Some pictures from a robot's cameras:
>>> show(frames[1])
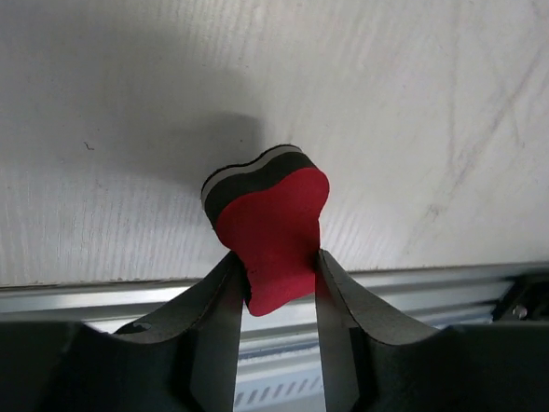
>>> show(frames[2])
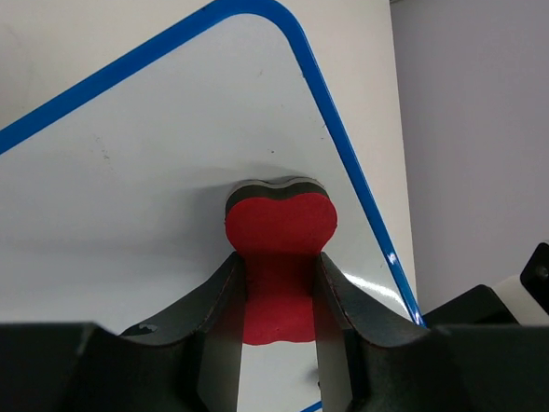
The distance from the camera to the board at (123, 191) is 13.0 cm.
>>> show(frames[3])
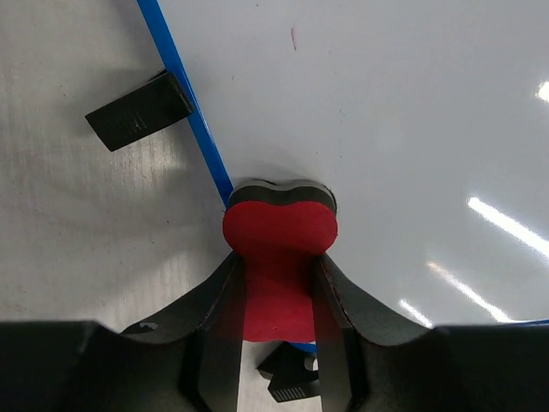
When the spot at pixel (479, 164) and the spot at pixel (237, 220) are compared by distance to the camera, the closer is the spot at pixel (237, 220).
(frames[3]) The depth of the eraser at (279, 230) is 12.7 cm.
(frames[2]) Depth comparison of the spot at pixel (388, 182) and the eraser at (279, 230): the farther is the spot at pixel (388, 182).
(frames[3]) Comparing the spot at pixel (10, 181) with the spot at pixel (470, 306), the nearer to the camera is the spot at pixel (10, 181).
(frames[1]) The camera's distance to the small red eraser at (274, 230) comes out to 12.6 cm.
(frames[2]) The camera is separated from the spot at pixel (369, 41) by 59.3 cm.
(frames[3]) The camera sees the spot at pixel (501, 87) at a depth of 13.5 cm.
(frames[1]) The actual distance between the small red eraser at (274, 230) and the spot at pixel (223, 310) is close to 3.7 cm.
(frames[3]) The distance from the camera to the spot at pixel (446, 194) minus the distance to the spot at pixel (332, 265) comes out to 3.5 cm.
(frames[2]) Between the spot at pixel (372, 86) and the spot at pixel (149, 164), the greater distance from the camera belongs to the spot at pixel (372, 86).
